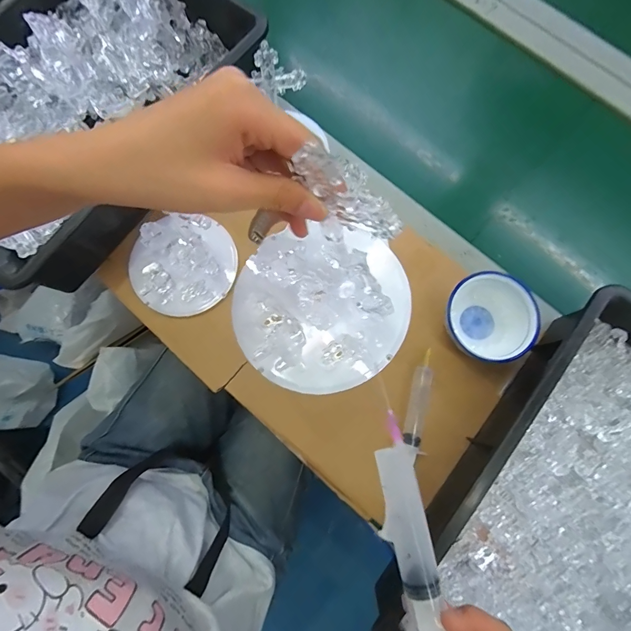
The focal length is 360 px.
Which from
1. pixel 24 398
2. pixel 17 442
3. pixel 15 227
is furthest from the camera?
pixel 24 398

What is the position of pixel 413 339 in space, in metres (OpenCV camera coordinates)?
(0.114, 0.028, 0.425)

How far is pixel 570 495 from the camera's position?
0.394m

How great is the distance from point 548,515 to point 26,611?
45.8 centimetres

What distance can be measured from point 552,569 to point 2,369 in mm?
1313

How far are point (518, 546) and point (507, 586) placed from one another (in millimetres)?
39

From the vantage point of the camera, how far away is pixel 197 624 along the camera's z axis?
323 millimetres

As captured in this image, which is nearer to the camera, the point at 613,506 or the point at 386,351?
the point at 386,351

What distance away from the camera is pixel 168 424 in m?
0.504

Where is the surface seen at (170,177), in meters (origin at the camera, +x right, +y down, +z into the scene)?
(-0.065, -0.061, 0.162)

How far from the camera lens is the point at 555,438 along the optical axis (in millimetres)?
401

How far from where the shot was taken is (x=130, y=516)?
41.4 centimetres

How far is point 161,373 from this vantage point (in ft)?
1.705

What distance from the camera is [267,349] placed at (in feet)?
0.861

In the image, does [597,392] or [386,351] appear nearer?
[386,351]

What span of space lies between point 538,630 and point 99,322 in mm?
992

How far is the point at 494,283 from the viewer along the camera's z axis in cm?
42.8

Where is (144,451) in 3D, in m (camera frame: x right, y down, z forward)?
(-0.232, 0.185, 0.493)

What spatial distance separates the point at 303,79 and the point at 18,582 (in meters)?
0.497

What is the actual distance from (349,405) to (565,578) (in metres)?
0.278

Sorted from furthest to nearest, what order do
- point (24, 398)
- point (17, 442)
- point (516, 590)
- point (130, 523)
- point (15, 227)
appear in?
point (24, 398) > point (17, 442) > point (130, 523) > point (516, 590) > point (15, 227)

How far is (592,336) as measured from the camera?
39.8 centimetres
